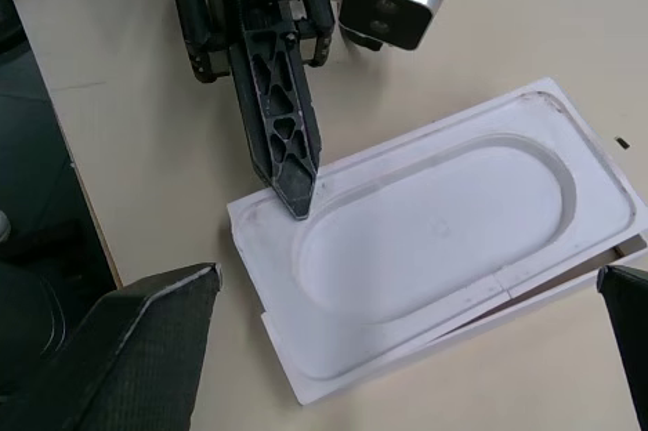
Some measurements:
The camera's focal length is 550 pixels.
**Question:** The length of the lid at (435, 224) is what? Use centimetres. Number only.
**Answer:** 18.2

**Question:** Is the width of the lid at (435, 224) above 4 cm?
**Answer:** Yes.

**Question:** Need depth of the lid at (435, 224) from the camera. Use centimetres. Number only.
**Answer:** 25.8

